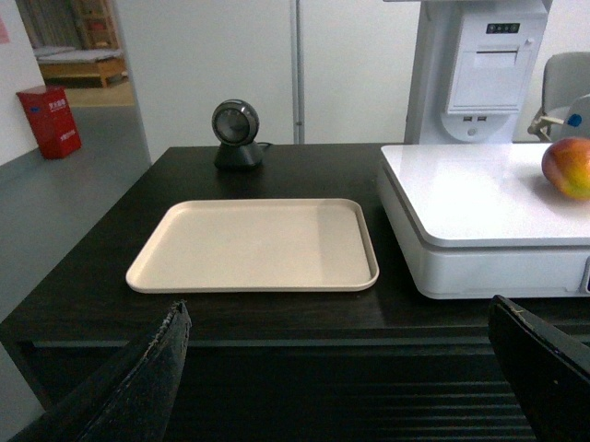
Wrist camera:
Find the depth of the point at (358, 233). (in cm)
52.6 centimetres
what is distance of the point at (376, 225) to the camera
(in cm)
54.9 centimetres
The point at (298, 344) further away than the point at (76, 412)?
yes
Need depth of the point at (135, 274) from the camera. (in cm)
45.1 centimetres
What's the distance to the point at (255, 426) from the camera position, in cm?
43.6 centimetres
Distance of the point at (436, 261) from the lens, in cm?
36.8 centimetres
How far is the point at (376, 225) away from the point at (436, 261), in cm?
18.6 centimetres
